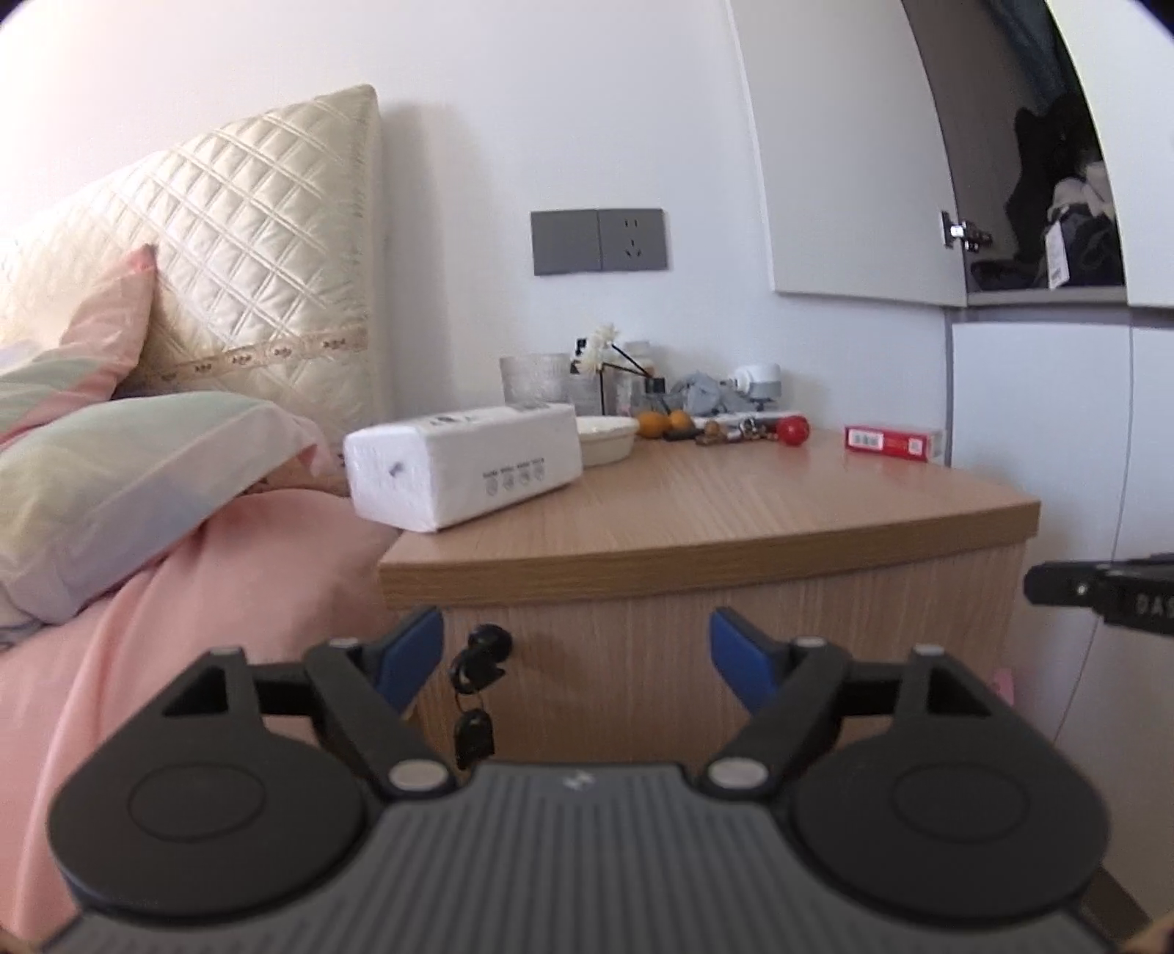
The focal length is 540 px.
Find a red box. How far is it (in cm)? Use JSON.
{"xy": [892, 442], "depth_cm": 41.7}
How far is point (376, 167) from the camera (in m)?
0.56
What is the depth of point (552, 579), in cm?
25.6
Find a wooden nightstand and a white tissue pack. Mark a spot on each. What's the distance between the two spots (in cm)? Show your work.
Wooden nightstand: at (720, 514), depth ≈ 29.9 cm
White tissue pack: at (463, 463), depth ≈ 29.8 cm
Offset in the image plane ≈ 14.7 cm
Depth offset = 29.9 - 29.8 = 0.1 cm
Distance = sqrt(offset in the image plane^2 + depth offset^2) = sqrt(14.7^2 + 0.1^2) = 14.7 cm
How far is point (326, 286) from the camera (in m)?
0.52
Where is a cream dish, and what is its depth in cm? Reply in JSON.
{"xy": [606, 437], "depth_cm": 45.0}
